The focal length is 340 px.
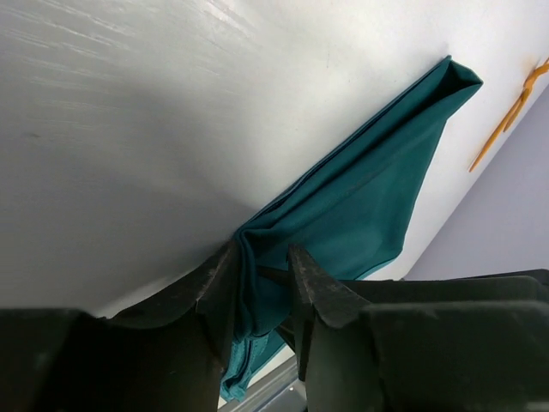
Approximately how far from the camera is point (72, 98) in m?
0.072

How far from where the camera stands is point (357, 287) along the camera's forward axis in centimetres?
14.7

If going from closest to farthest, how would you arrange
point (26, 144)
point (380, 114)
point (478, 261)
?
point (26, 144), point (380, 114), point (478, 261)

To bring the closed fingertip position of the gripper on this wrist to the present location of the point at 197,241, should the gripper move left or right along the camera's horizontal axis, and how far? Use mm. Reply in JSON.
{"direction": "left", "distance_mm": 26}

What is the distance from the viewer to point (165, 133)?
95 mm

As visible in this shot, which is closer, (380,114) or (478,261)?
(380,114)

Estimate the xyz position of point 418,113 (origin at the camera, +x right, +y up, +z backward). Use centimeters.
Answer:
(8.6, 5.9, -20.4)

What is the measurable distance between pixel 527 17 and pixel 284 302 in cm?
32.1

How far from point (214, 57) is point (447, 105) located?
172mm

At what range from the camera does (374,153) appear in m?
0.189

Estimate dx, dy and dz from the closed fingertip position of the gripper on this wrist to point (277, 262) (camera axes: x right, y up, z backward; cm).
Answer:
(0.6, -1.1, -2.8)

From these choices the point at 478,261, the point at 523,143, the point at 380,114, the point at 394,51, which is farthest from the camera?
the point at 478,261

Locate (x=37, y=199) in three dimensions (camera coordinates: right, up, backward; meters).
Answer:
(-0.058, 0.003, -0.080)

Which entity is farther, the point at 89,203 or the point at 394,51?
the point at 394,51

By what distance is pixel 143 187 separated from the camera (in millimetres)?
101

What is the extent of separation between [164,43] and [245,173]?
0.200ft

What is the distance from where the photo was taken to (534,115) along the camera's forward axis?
68.9 cm

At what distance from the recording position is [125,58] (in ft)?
0.248

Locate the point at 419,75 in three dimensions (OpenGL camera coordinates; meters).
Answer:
(0.084, 0.080, -0.196)

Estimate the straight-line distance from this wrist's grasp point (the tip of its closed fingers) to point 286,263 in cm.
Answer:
3.8

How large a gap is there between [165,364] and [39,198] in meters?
0.054

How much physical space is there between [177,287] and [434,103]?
0.193 meters

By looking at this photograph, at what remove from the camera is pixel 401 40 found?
0.516ft

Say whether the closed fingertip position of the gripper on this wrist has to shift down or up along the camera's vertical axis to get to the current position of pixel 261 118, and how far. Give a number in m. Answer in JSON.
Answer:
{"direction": "up", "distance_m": 0.049}

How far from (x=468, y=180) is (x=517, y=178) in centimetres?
16.7

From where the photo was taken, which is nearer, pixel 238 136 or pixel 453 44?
pixel 238 136

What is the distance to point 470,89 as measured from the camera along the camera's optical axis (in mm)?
214
